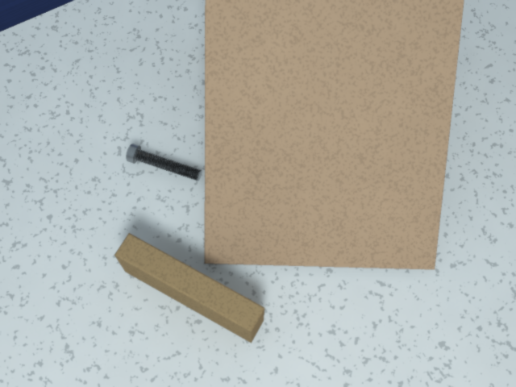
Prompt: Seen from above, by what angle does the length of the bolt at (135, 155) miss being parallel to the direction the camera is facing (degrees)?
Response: 71

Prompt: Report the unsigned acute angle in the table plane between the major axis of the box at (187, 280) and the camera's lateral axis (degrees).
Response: 29

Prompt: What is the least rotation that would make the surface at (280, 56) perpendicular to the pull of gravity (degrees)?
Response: 39

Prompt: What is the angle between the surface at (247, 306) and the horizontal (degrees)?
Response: 0

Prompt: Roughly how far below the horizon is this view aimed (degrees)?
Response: 68

